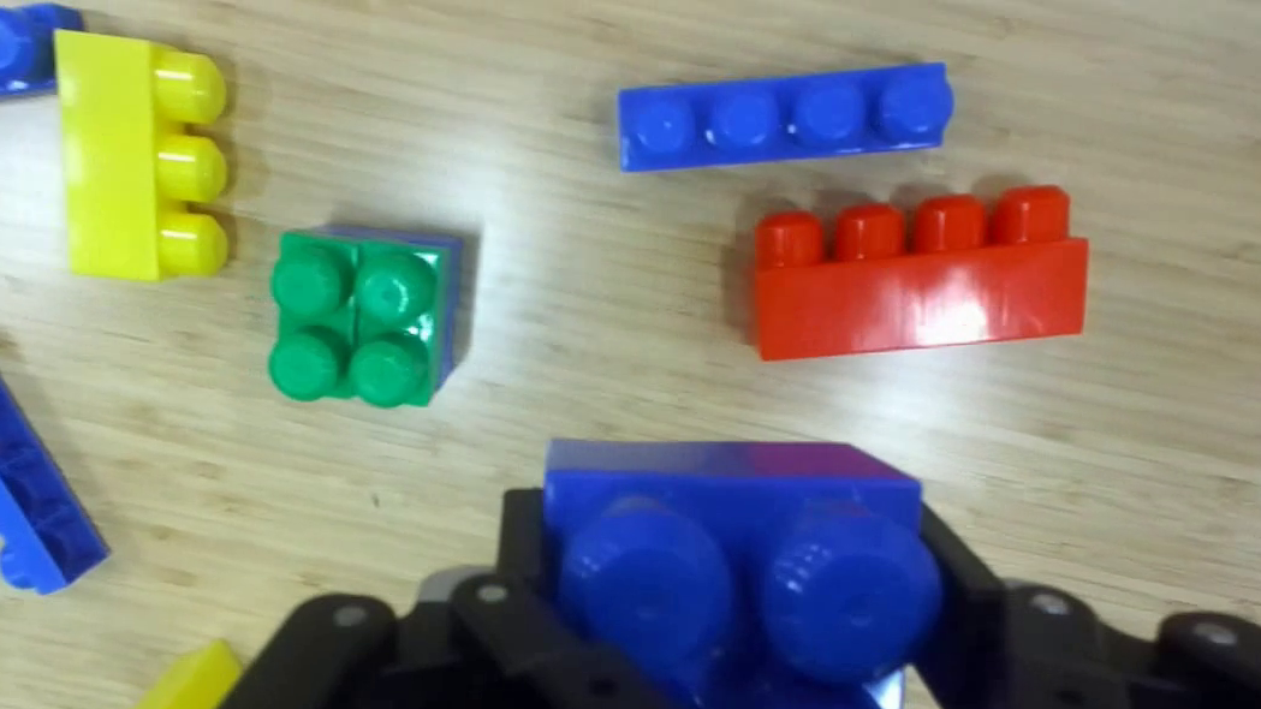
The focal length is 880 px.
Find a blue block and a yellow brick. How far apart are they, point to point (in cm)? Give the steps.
Blue block: at (848, 111), depth ≈ 33.3 cm
Yellow brick: at (137, 87), depth ≈ 35.5 cm
Offset in the image plane ≈ 27.9 cm
Depth offset = 35.5 − 33.3 = 2.2 cm
Straight-line distance = √(offset in the image plane² + depth offset²) = √(27.9² + 2.2²) = 28.0 cm
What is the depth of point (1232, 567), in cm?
41.9
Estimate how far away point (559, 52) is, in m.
0.368
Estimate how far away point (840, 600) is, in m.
0.129
